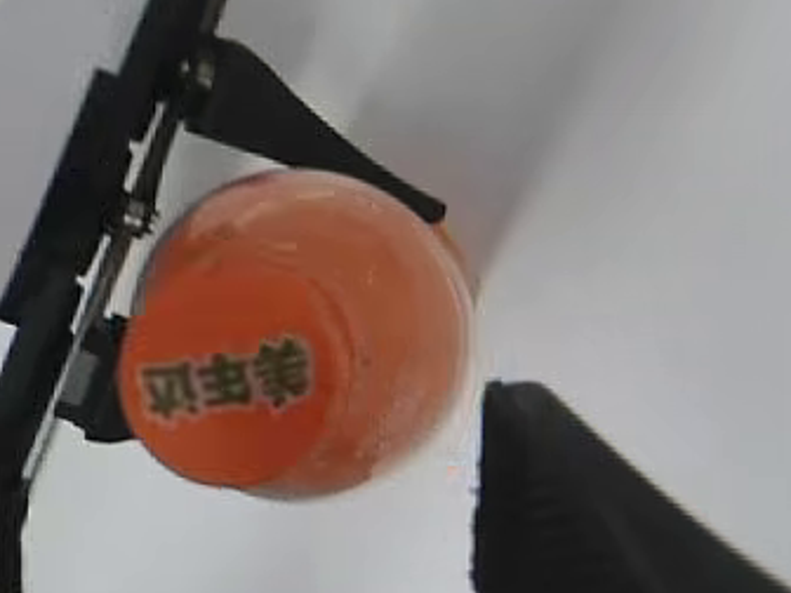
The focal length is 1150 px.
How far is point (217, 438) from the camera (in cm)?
14.4
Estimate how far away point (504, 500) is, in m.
0.107
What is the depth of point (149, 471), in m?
0.392
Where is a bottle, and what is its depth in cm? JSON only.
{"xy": [302, 314], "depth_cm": 14.5}
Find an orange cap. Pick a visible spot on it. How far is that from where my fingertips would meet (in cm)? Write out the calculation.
Where the fingertips would meet: at (253, 476), depth ~ 12.1 cm
Orange cap: at (236, 365), depth ~ 14.3 cm
Forward = object depth - fingertip depth = 14.3 - 12.1 = 2.2 cm
Right of the fingertips ~ -0.2 cm
Down from the fingertips ~ -0.9 cm
Straight-line distance = sqrt(forward**2 + right**2 + down**2) = sqrt(2.2**2 + (-0.2)**2 + (-0.9)**2) = 2.4 cm
